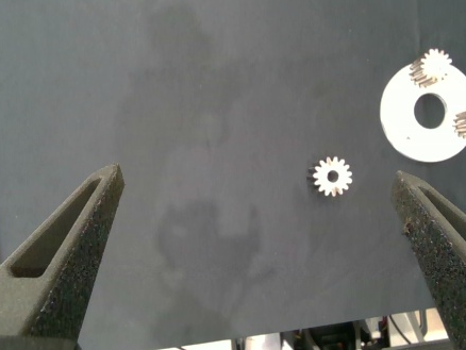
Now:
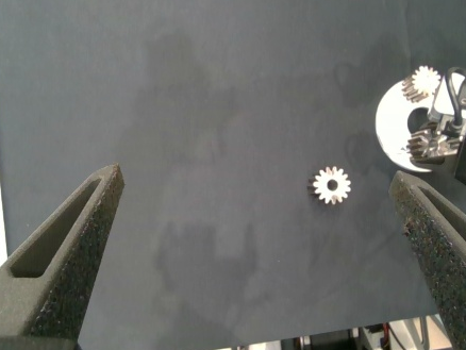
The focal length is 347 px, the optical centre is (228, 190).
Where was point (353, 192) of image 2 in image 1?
[354, 183]
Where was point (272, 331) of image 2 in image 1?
[270, 323]
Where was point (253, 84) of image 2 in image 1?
[252, 68]
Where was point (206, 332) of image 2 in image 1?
[202, 325]
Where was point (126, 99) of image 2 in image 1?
[116, 84]
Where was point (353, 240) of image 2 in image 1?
[353, 233]
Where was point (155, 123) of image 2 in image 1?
[148, 110]
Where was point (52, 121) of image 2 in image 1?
[39, 108]
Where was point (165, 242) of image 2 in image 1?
[159, 234]
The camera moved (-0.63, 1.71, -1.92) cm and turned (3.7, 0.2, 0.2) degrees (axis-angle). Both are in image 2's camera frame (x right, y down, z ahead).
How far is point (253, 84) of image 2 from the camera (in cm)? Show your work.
In image 1: (252, 68)
Lens distortion: small
Without the rotation = (252, 68) rotated by (-3.7, -0.2, -0.2) degrees = (250, 93)
Parallax in y = 93 - 84 = 9 px, too small to triangulate
Depth by eye ≈ 49.2 cm
